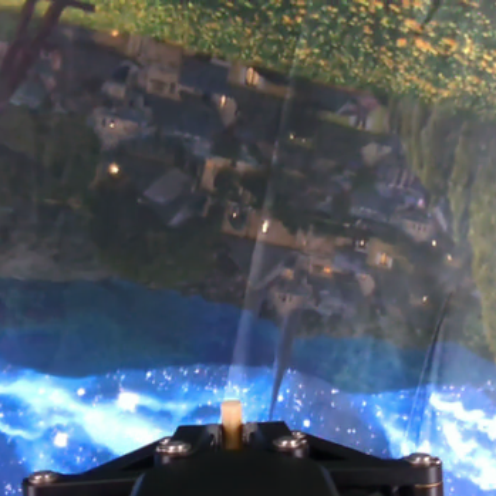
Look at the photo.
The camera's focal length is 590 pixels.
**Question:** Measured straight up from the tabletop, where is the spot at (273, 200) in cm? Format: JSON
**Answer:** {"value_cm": 0.0}

